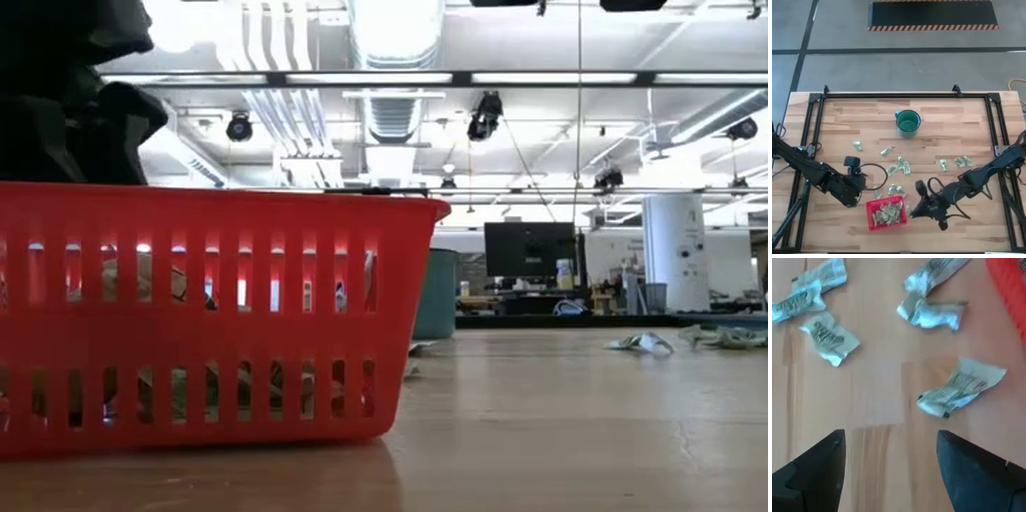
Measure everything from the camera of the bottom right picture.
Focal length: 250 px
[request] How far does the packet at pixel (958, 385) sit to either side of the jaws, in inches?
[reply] 2.0 inches right
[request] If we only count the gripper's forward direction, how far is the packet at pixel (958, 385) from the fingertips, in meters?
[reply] 0.067 meters
